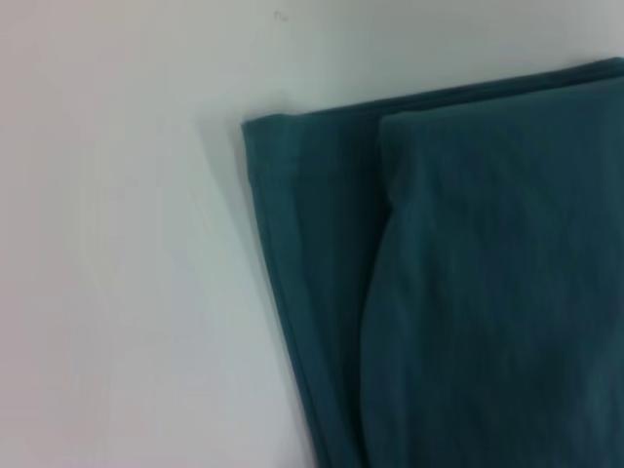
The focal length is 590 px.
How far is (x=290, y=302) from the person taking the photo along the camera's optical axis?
19.4 centimetres

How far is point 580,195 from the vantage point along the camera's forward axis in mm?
219

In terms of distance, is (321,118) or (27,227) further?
(321,118)

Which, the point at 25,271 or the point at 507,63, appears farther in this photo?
the point at 507,63

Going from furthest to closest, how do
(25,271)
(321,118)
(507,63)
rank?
(507,63) > (321,118) > (25,271)

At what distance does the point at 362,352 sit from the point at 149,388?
0.068 metres

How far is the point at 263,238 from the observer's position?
196 mm

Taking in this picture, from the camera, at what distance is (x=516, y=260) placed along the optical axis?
20.9cm

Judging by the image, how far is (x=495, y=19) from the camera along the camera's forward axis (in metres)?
0.246

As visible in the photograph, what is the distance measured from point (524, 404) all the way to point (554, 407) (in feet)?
0.037

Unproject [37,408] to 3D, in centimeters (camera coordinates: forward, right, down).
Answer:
(16.7, -7.4, 4.7)

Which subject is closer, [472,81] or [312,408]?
[312,408]

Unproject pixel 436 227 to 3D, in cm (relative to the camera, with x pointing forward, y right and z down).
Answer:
(20.0, 4.4, -0.4)

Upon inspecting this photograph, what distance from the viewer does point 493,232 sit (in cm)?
20.7

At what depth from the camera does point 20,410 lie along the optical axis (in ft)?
0.542

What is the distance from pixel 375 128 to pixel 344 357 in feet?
0.268

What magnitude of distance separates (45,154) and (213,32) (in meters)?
0.069

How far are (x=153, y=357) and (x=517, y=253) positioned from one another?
127 millimetres

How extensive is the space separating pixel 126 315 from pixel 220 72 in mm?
86

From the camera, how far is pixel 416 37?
0.231 m

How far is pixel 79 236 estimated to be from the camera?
17.7 cm

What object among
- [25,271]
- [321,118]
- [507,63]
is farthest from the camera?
[507,63]

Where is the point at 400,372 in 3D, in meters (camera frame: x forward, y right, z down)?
(0.195, 0.031, 0.044)
